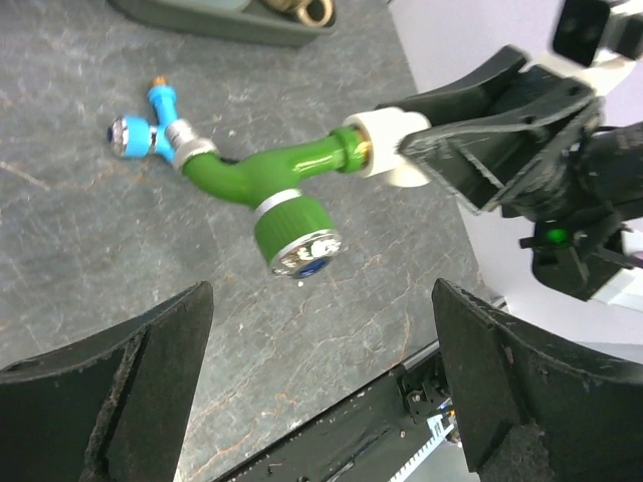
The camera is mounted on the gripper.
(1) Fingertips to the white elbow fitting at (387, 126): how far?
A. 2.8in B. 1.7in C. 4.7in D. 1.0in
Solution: C
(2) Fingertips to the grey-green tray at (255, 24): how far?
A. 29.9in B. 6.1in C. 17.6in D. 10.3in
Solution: C
